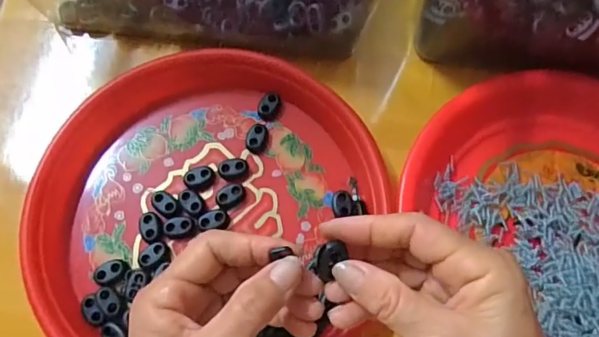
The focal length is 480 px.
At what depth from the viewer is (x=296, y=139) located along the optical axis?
1.199ft

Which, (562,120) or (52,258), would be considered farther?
(562,120)

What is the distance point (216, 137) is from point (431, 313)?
215mm

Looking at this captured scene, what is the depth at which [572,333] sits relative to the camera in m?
0.31

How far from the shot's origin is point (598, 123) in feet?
1.17

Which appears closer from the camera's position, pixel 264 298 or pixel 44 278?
pixel 264 298

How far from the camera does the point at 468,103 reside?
0.35 m

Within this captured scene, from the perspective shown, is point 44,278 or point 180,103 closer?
point 44,278

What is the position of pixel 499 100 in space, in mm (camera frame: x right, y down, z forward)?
(147, -50, 354)

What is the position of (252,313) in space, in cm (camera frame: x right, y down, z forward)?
(-2.1, 6.5, 21.5)

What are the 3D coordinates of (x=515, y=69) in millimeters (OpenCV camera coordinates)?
(155, -71, 348)

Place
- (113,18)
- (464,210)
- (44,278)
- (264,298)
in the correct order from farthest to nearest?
(113,18) → (464,210) → (44,278) → (264,298)

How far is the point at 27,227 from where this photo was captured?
0.32 m

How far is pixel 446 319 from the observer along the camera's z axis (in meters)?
0.21

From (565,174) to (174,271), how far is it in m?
0.29

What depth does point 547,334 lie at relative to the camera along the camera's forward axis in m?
0.32

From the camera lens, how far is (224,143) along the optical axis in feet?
1.20

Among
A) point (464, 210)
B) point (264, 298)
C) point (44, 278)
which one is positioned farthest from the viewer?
point (464, 210)

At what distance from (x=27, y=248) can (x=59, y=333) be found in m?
0.06

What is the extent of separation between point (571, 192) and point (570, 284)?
69 mm

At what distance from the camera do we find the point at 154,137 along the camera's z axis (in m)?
0.36

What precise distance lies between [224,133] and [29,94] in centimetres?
18.4

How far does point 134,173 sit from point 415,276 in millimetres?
216
